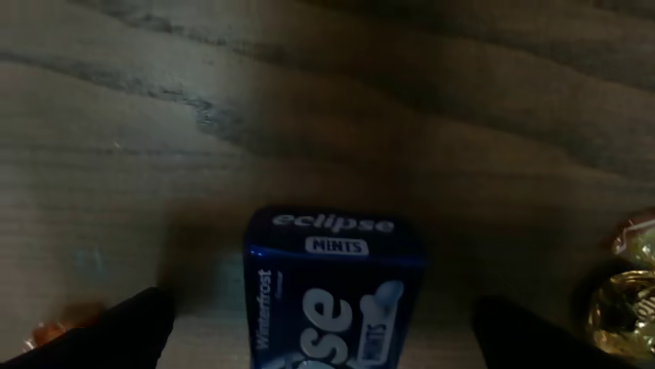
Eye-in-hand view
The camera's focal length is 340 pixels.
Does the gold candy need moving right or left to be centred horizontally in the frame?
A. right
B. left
B
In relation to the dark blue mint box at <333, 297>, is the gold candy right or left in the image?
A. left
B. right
B
